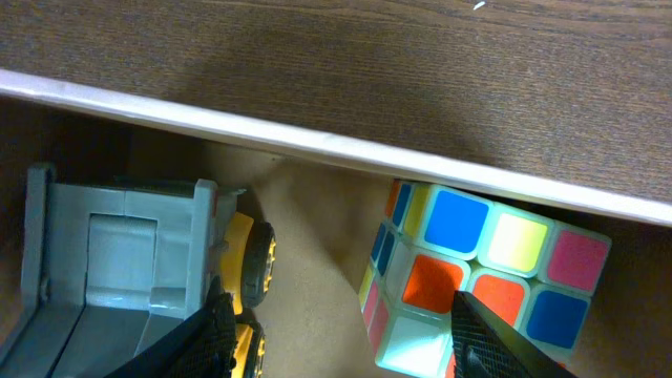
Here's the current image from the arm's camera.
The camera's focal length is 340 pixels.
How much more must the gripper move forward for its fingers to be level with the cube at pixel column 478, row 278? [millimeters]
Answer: 14 mm
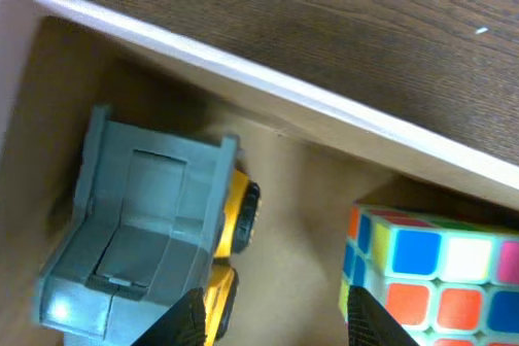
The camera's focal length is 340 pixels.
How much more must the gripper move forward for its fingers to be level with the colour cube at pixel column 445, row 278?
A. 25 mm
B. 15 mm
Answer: A.
